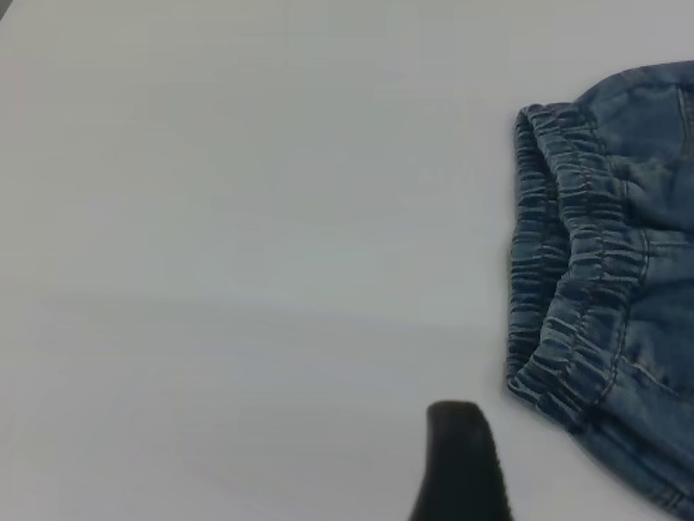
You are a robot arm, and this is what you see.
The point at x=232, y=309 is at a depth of 52.9 cm.
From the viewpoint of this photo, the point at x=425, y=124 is 64.2 cm away.
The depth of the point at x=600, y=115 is 63.5 cm.
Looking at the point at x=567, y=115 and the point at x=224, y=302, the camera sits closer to the point at x=224, y=302.
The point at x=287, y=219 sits 57.8 cm from the camera.
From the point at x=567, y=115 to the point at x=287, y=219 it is 22.1 cm.
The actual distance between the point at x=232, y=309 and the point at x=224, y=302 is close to 0.7 cm.
